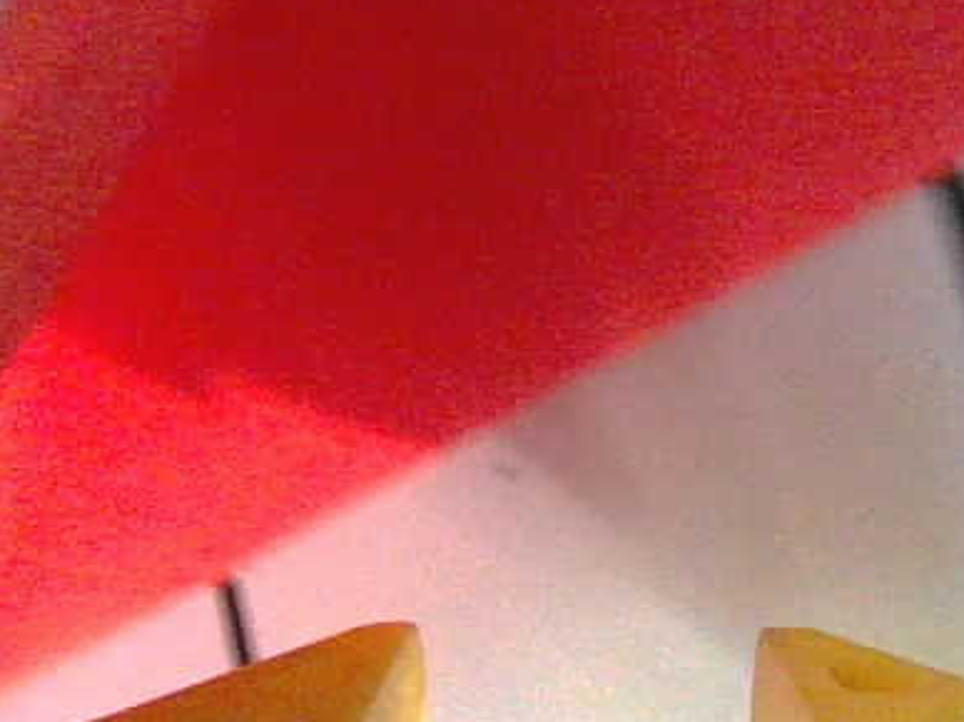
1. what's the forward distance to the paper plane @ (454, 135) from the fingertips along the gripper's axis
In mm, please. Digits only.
43
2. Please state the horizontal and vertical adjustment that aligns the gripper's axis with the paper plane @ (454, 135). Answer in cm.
left 1.5 and up 4.0
